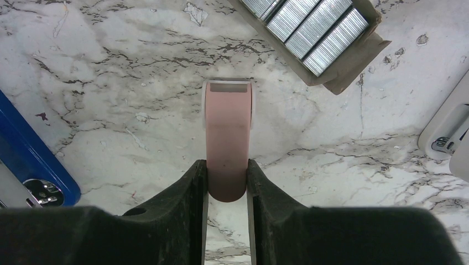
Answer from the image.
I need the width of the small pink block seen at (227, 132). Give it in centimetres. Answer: 2.1
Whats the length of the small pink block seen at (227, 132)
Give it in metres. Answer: 0.068
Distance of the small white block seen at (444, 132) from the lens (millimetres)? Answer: 145
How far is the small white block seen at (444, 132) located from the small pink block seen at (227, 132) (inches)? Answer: 5.3
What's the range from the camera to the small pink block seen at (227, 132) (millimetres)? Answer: 116
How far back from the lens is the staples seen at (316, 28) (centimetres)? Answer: 11.8
